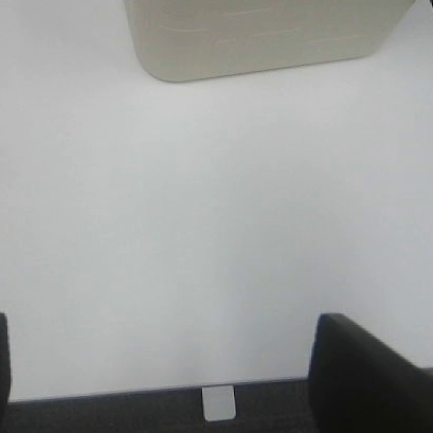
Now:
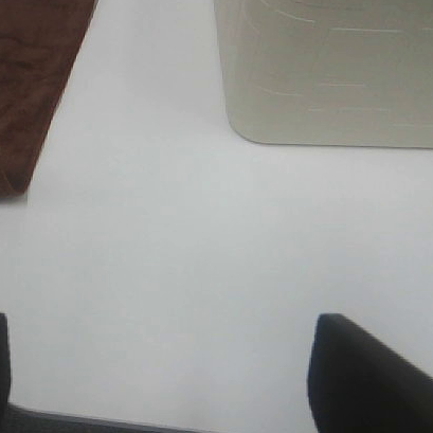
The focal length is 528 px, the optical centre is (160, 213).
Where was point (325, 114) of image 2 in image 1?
[236, 43]
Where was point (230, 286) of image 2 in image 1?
[164, 241]
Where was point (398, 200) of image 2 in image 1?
[321, 120]
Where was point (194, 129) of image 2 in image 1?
[104, 76]
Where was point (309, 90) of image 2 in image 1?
[214, 21]
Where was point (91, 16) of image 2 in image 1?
out of view
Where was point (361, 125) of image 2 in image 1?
[275, 47]
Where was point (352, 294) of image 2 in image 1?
[285, 227]
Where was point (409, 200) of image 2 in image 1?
[332, 118]
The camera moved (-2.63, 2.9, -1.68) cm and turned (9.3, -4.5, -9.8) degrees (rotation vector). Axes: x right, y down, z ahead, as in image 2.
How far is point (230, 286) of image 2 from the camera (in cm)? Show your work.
Match in image 1: (164, 241)
Lens distortion: small
With the camera's turn undone = (164, 241) rotated by (-9.3, 4.5, 9.8) degrees = (194, 332)
Shift in y = 332 - 286 = 46 px
Pixels from centre = 332 - 213 = 119 px
Depth = (focal length * move down - pixels from centre * move ahead) / shift = (528 * 2.9 - 119 * (-1.68)) / 46 = (1531.2 - (-199.92)) / 46 = 1731.12 / 46 = 37.6 cm
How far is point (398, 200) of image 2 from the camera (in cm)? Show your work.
Match in image 1: (321, 120)
Lens distortion: small
With the camera's turn undone = (321, 120) rotated by (-9.3, 4.5, 9.8) degrees = (372, 238)
Shift in y = 238 - 200 = 38 px
Pixels from centre = 238 - 213 = 25 px
Depth = (focal length * move down - pixels from centre * move ahead) / shift = (528 * 2.9 - 25 * (-1.68)) / 38 = (1531.2 - (-42)) / 38 = 1573.2 / 38 = 41.4 cm
